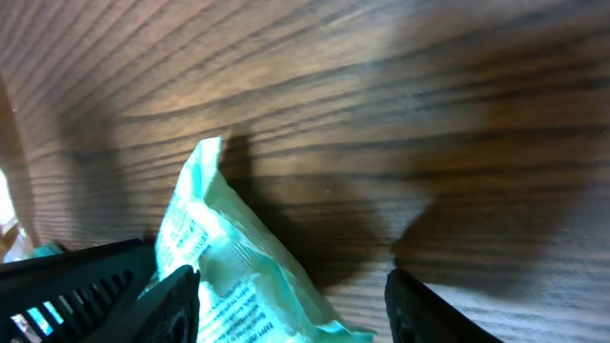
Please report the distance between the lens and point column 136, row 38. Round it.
12 cm
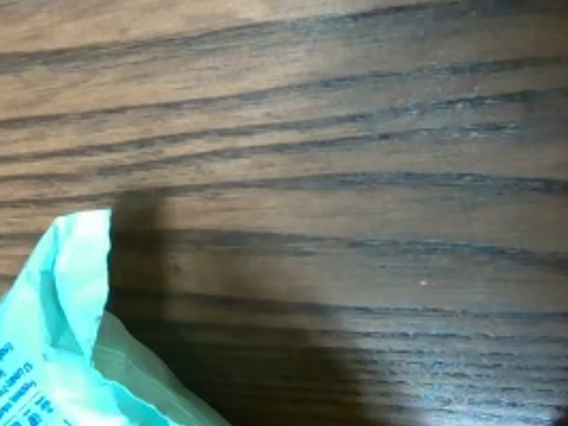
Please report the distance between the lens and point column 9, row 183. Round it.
12 cm
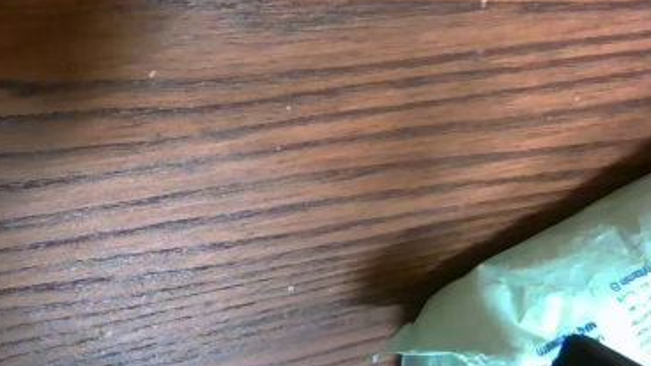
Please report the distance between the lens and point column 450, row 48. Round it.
10 cm
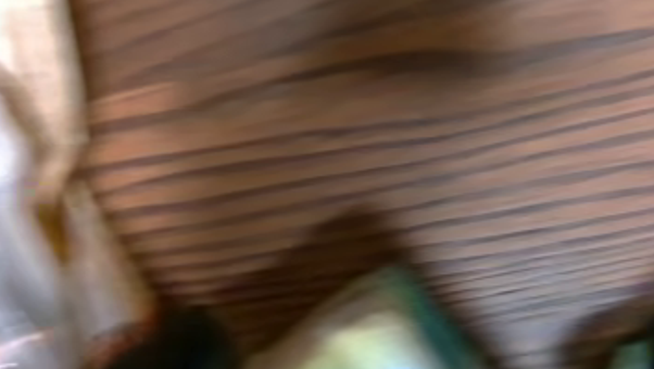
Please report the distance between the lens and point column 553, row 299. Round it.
14 cm
